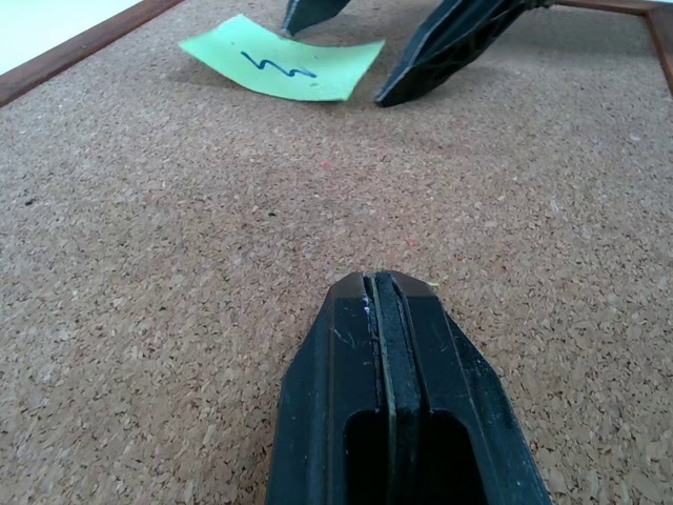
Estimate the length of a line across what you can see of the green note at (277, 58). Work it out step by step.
Real span ≈ 8.3 cm
Edges: (184, 41), (361, 74)
Span in pixels = sqrt((361 - 184)^2 + (74 - 41)^2) = 180 px
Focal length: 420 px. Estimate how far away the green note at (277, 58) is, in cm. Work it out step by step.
Distance from the camera = focal length * real span / span in pixels = 420 * 8.3 / 180 = 19.4 cm
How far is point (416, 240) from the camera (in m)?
0.123
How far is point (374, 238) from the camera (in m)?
0.124
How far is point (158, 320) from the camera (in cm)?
10.5
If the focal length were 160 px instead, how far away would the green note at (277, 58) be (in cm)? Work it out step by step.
Distance from the camera = focal length * real span / span in pixels = 160 * 8.3 / 180 = 7.4 cm
